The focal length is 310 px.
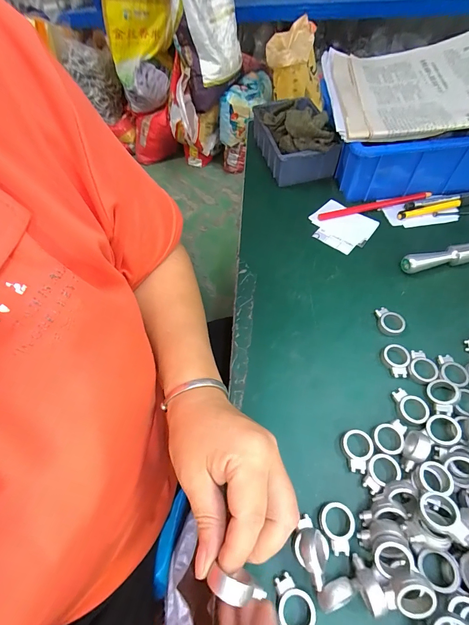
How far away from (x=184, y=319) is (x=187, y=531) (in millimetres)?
334

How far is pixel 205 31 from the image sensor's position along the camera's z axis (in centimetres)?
145.8

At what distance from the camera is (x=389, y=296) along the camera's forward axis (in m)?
0.359

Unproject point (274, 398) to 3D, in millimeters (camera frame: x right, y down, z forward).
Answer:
(40, 85, 306)

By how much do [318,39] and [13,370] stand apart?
2.666 metres

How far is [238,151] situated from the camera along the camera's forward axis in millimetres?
1727

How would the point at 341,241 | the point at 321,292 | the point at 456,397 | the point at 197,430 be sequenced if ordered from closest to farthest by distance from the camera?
the point at 197,430 → the point at 456,397 → the point at 321,292 → the point at 341,241

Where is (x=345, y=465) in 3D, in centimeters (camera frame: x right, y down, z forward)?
(9.8, 13.5, 27.3)

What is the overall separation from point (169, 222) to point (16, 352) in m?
0.174

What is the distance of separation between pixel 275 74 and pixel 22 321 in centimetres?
206.5

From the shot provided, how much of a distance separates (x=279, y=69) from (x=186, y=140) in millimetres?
618

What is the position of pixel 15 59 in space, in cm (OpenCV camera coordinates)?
(-10.0, -11.6, 14.2)

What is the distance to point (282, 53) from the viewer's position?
60.46 inches

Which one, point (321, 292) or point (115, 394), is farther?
point (321, 292)

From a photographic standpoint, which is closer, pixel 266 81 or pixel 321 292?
pixel 321 292

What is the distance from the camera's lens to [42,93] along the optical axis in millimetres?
153

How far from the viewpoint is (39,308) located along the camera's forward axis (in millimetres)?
158

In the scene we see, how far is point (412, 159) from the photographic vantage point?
0.389 m

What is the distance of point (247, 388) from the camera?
1.026 ft

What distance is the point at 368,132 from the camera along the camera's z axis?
0.368m

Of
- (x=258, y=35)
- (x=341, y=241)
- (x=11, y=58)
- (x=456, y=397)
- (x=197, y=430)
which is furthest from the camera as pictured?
(x=258, y=35)

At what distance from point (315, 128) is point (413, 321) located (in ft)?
0.921

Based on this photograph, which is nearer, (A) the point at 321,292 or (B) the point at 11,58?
(B) the point at 11,58
